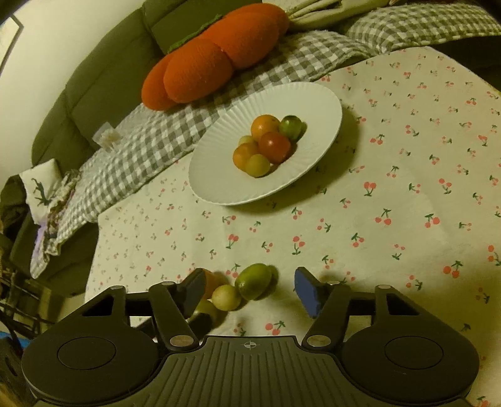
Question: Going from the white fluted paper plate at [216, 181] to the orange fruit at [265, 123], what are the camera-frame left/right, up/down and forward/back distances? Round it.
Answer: Right: 6 cm; up: 7 cm; back: 1 cm

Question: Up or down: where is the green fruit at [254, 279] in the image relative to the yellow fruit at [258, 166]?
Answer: Down

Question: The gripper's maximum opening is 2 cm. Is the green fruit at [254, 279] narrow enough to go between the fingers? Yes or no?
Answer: No

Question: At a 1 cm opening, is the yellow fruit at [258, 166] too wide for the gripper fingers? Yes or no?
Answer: Yes

